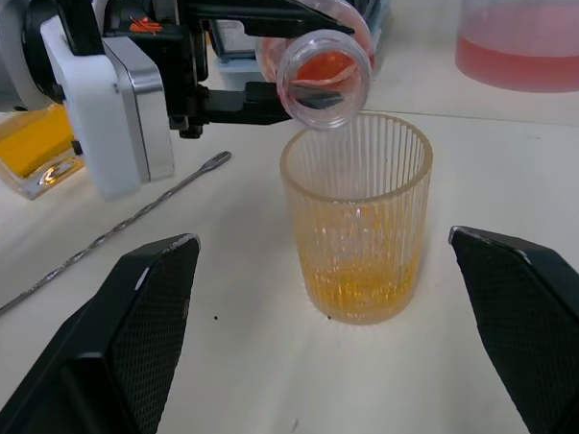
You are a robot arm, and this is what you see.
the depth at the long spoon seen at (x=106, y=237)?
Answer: That's 29.0cm.
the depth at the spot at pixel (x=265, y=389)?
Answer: That's 19.3cm.
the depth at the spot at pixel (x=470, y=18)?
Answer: That's 35.5cm.
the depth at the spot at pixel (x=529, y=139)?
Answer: That's 30.0cm.
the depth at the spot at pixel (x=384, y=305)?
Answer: That's 20.3cm.
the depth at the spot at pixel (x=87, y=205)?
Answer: That's 32.3cm.
